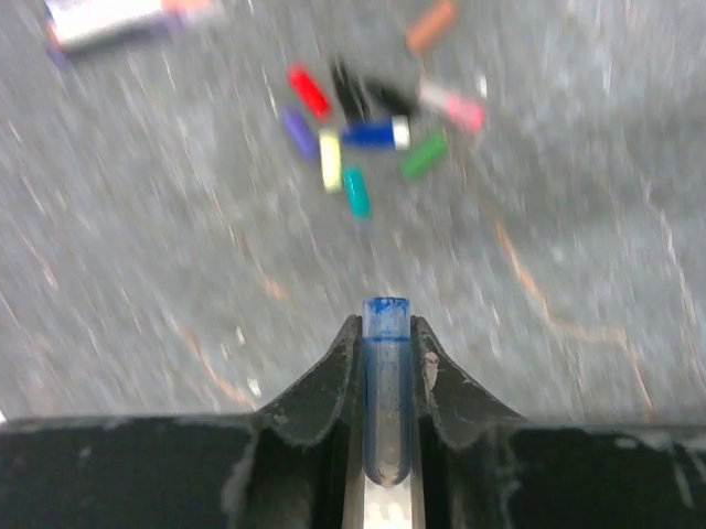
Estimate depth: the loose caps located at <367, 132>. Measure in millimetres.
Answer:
284 mm
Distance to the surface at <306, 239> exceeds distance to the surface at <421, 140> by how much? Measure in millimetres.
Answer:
52 mm
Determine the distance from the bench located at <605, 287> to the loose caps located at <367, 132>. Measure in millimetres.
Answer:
171 mm
